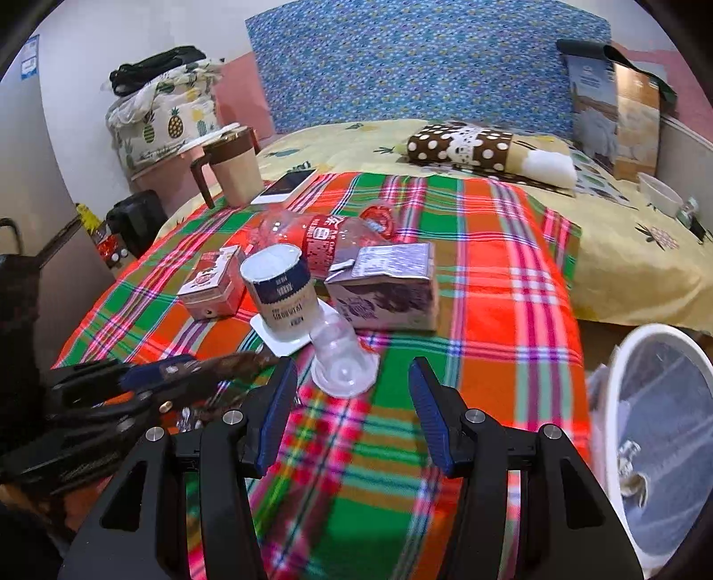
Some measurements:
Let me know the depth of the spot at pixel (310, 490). Roughly 12.4 centimeters.
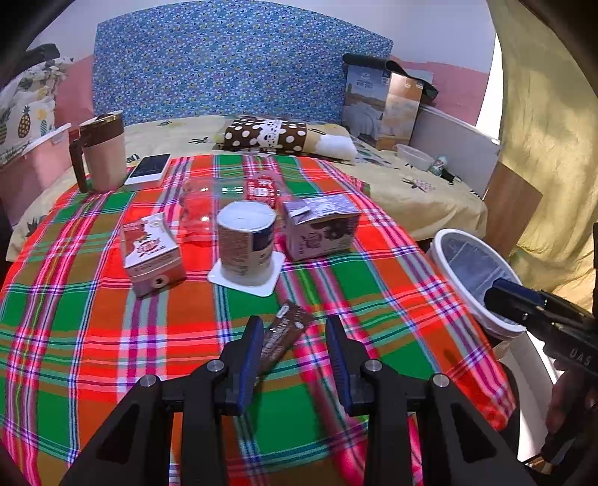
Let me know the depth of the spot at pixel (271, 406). Roughly 12.5 centimeters.
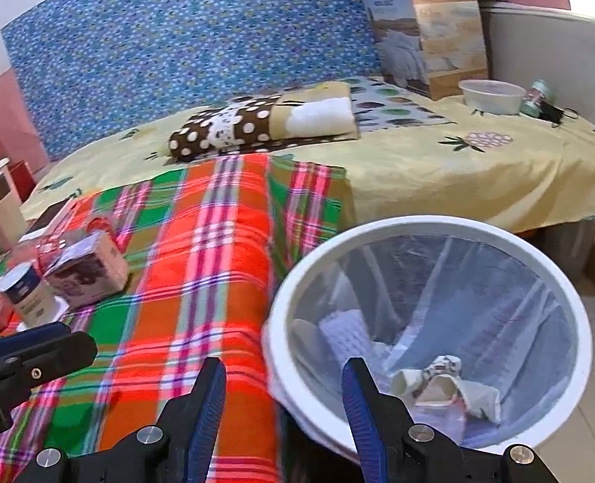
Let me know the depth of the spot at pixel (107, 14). Roughly 110.7 centimeters.
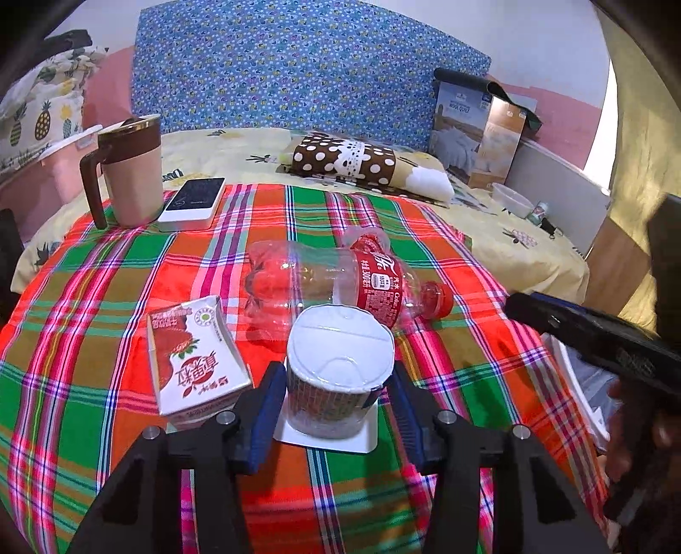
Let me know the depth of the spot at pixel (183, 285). Roughly 19.3 centimeters.
